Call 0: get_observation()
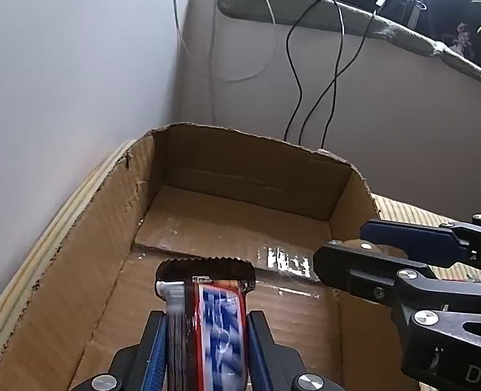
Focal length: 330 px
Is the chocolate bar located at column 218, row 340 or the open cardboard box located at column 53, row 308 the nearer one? chocolate bar
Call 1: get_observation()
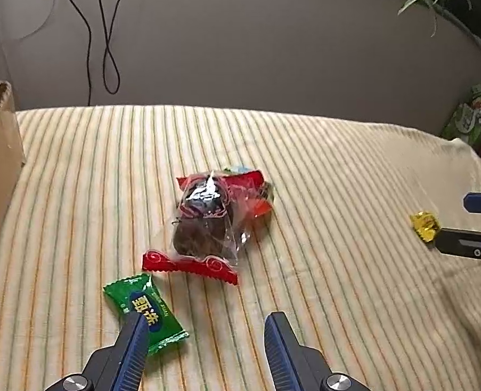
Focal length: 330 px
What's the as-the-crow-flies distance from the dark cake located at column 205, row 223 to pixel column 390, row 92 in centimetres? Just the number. 74.1
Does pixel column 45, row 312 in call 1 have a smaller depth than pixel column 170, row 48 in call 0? Yes.
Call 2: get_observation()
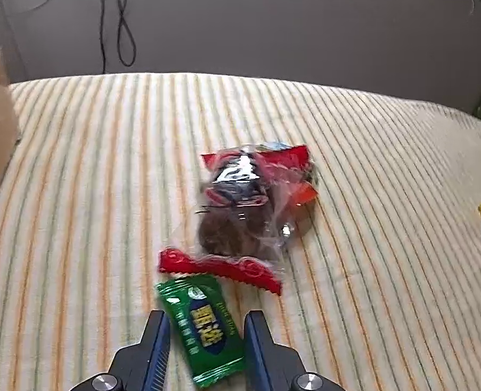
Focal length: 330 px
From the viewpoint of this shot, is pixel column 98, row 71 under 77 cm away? Yes.
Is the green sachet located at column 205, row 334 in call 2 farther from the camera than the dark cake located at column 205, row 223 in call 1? No.
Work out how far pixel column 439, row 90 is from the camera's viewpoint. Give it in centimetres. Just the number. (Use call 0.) 55.6
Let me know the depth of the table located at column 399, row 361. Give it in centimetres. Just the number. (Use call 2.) 12.5
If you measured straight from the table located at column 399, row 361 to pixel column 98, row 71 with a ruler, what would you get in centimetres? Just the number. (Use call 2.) 60.6
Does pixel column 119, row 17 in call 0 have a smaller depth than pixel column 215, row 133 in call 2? No.
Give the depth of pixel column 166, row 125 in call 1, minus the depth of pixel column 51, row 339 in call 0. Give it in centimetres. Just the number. 15.2
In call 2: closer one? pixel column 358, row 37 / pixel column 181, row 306 pixel column 181, row 306
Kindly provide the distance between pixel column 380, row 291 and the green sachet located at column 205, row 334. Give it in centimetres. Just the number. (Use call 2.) 9.3
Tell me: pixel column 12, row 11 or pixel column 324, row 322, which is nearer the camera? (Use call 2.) pixel column 324, row 322
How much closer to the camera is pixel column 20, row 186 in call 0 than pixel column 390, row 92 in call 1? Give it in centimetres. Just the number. 53.5
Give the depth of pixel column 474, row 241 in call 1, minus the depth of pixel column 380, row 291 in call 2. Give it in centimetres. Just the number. 3.2
